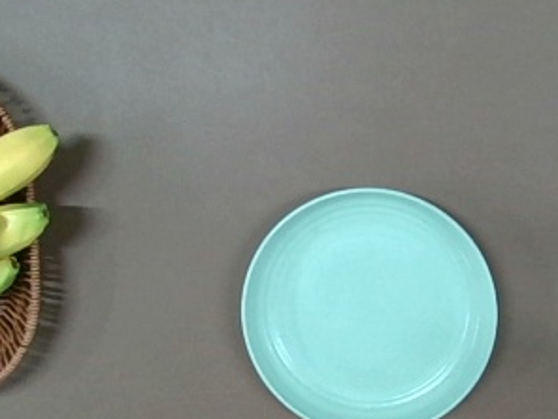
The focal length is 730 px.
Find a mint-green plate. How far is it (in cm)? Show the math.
Position in the image: (372, 308)
Opposite edges: (242, 313), (496, 313)
Apparent size = 496 − 242 = 254 px
Real size ≈ 19.8 cm
Depth = focal length × real size ÷ apparent size = 730 × 19.8 ÷ 254 = 56.9 cm
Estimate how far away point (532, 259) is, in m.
0.578
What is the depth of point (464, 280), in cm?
57.3
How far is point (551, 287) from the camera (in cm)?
58.0
